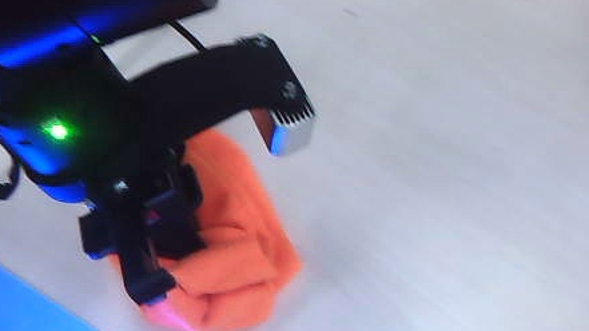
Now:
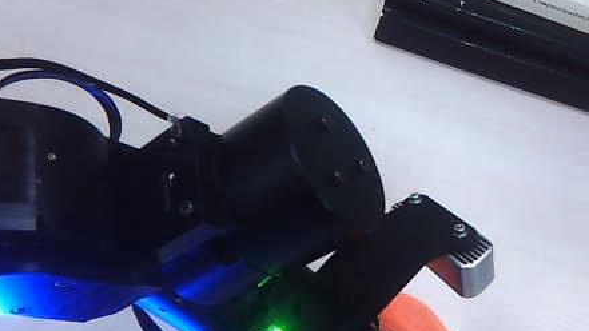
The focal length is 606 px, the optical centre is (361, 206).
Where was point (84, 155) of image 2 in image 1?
moved
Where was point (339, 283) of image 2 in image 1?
moved
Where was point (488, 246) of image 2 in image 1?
moved
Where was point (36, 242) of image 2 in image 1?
moved
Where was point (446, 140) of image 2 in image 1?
out of view
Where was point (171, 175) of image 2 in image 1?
moved
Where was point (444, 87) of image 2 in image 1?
out of view
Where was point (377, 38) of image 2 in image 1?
out of view
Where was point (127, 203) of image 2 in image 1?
moved
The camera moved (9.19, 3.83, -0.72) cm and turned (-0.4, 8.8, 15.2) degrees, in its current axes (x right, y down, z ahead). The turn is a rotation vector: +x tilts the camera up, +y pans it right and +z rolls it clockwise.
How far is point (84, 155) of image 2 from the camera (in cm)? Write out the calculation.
Match in image 1: it moved, so can't triangulate
Estimated depth ~ 20.8 cm
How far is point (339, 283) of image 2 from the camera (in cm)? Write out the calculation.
Match in image 1: it moved, so can't triangulate
Estimated depth ~ 29.2 cm
